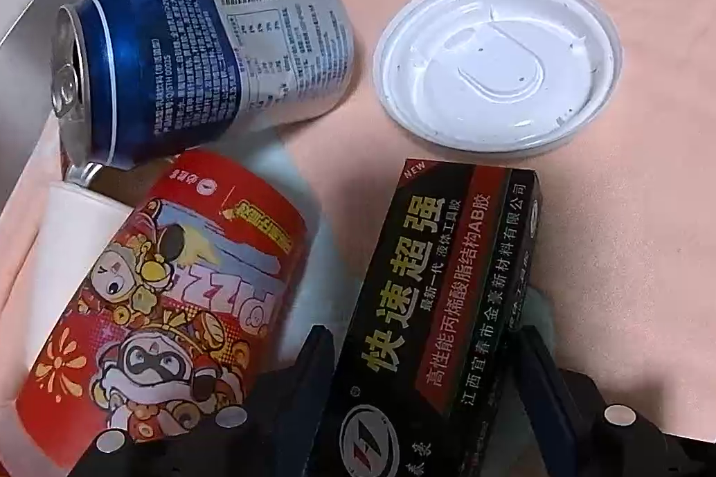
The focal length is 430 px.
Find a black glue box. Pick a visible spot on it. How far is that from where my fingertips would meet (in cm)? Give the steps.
Where the fingertips would meet: pixel (423, 346), depth ≈ 12.9 cm
Black glue box: pixel (419, 374), depth ≈ 10.4 cm
Forward = object depth − fingertip depth = 10.4 − 12.9 = -2.5 cm
Right of the fingertips ≈ -0.1 cm
Down from the fingertips ≈ 0.1 cm
Straight-line distance = √(forward² + right² + down²) = √((-2.5)² + (-0.1)² + 0.1²) = 2.5 cm
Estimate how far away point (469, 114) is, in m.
0.154
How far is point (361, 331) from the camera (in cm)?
11.4
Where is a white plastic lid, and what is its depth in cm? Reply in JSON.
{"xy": [496, 62], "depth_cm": 16.0}
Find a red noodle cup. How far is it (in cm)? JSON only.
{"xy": [162, 340], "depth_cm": 9.4}
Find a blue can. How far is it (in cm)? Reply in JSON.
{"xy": [158, 59], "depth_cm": 9.6}
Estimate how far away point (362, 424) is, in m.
0.103
